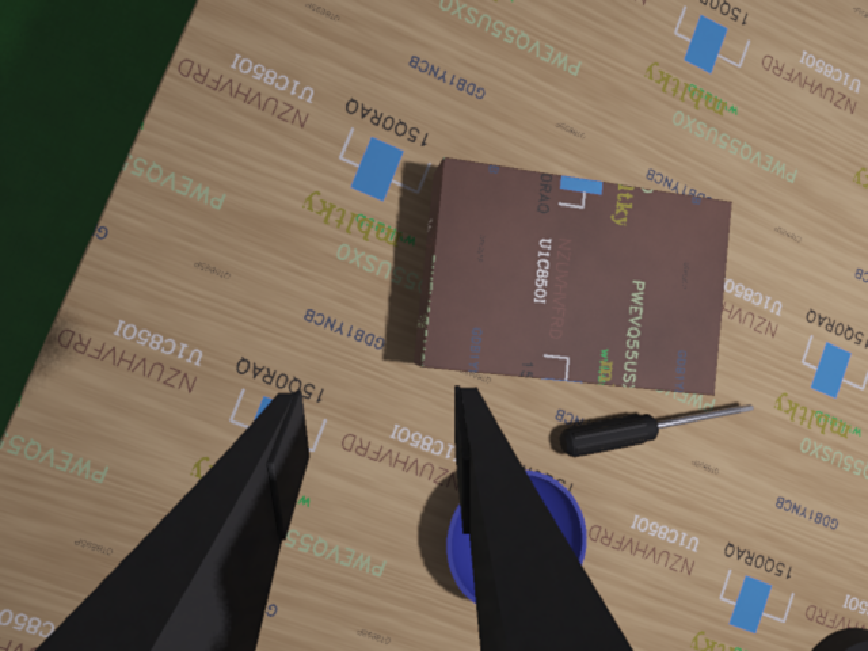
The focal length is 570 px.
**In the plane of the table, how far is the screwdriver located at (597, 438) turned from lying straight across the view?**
around 9°

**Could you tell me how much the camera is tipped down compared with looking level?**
around 81°

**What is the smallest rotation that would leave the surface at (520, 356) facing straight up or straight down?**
around 0°

